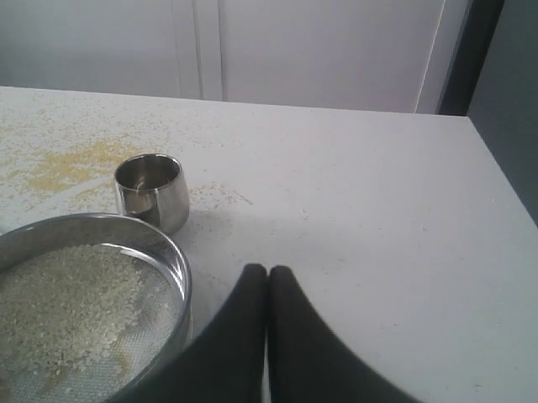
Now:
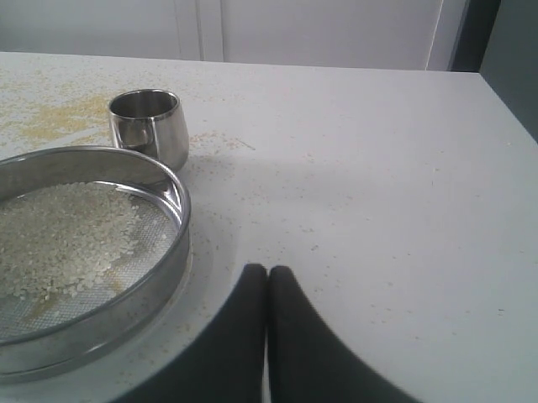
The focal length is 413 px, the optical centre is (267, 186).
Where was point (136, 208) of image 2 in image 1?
[139, 273]
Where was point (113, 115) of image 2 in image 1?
[119, 185]
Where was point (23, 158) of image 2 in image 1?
[32, 227]
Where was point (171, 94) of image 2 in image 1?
[173, 159]
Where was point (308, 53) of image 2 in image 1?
[304, 82]
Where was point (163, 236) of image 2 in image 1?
[165, 305]
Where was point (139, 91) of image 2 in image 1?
[142, 155]
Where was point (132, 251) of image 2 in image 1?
[136, 321]
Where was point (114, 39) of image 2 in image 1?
[115, 64]
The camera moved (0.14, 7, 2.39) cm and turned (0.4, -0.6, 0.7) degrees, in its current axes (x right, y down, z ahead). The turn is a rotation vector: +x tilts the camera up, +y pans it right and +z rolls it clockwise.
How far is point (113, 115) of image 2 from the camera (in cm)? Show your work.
Match in image 1: (119, 185)
Lens distortion: small
Corrected for the turn = (119, 185) rotated by (-0.4, 0.6, -0.7) degrees = (124, 190)
Parallax in y = 190 - 115 = 75 px
Pixels from centre = 190 - 186 = 4 px
Depth = (focal length * move down - pixels from centre * move ahead) / parallax = (413 * 7 - 4 * 2.39) / 75 = (2891 - 9.56) / 75 = 2881.44 / 75 = 38.4 cm
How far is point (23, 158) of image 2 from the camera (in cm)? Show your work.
Match in image 1: (32, 227)
Lens distortion: small
Corrected for the turn = (32, 227) rotated by (-0.4, 0.6, -0.7) degrees = (38, 232)
Parallax in y = 232 - 158 = 74 px
Pixels from centre = 232 - 186 = 46 px
Depth = (focal length * move down - pixels from centre * move ahead) / parallax = (413 * 7 - 46 * 2.39) / 74 = (2891 - 109.94) / 74 = 2781.06 / 74 = 37.6 cm
